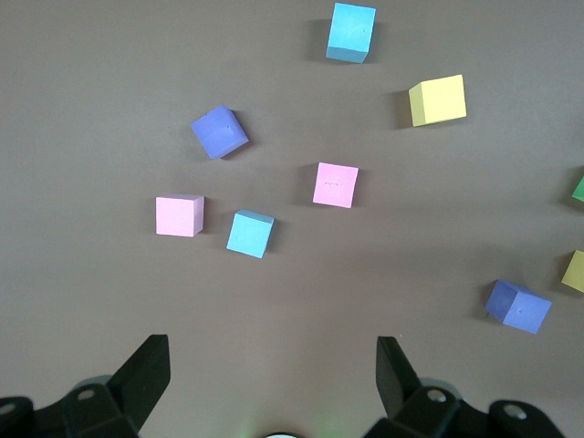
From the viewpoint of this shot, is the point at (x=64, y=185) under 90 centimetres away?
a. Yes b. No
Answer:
a
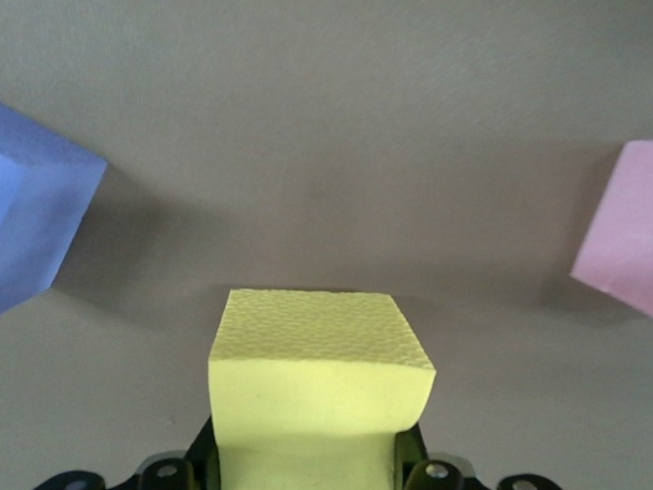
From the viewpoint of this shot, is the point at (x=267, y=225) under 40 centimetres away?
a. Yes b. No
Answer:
a
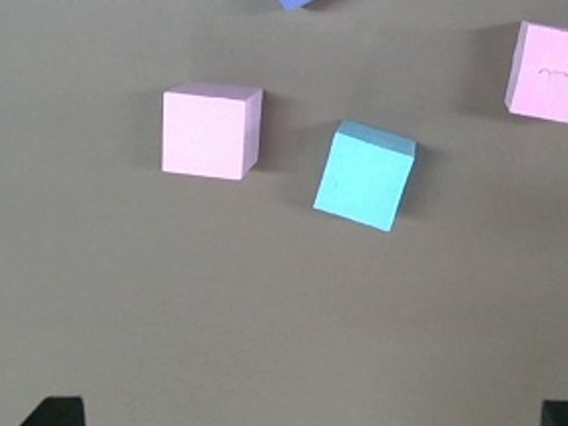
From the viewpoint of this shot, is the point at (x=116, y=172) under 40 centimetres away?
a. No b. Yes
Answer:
a
